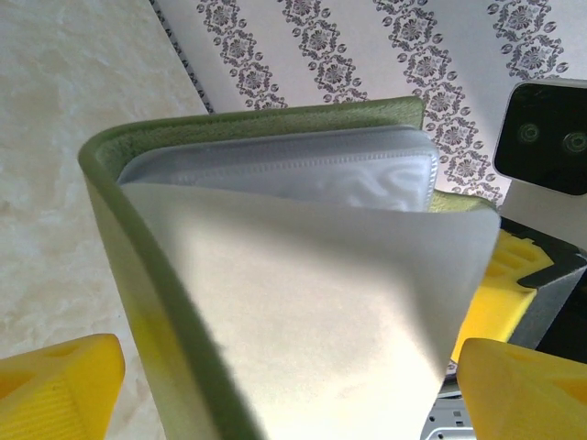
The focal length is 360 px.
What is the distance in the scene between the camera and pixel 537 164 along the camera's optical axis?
15.2 cm

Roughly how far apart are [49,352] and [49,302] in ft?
0.800

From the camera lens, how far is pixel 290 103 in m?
0.644

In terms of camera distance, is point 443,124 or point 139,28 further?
point 443,124

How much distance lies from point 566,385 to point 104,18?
0.568 metres

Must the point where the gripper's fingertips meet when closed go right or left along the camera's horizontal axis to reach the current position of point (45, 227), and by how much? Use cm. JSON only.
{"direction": "left", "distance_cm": 20.3}

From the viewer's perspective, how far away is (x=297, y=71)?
622 millimetres

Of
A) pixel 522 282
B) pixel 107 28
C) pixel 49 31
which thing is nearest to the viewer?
pixel 522 282

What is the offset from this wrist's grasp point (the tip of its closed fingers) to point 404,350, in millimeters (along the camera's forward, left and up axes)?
(2, -31, 0)

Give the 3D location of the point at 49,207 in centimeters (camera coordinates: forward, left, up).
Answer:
(30.7, 20.5, 1.3)

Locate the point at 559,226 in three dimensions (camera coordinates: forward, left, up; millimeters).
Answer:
(158, -120, -2)

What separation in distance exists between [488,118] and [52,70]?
1.944ft

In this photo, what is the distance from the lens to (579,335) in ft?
0.464

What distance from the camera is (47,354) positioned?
0.257ft

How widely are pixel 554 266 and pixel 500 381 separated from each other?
0.068 meters

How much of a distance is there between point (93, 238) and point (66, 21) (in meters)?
0.259

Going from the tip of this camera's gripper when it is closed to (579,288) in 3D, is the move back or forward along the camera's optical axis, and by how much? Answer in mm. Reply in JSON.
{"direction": "forward", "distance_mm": 52}

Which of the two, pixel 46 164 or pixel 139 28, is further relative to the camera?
pixel 139 28

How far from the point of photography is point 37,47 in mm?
354

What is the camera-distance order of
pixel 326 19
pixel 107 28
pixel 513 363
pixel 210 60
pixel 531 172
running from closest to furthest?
pixel 513 363 → pixel 531 172 → pixel 107 28 → pixel 326 19 → pixel 210 60

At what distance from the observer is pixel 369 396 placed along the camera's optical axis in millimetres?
96

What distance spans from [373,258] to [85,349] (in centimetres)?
6.9

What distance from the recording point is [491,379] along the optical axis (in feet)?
0.263

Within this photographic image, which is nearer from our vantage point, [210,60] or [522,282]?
[522,282]

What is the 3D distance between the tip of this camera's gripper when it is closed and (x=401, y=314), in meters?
0.030

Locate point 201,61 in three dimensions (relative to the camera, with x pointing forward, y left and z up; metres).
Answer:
(0.661, 0.158, 0.297)

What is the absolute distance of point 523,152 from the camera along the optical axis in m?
0.155
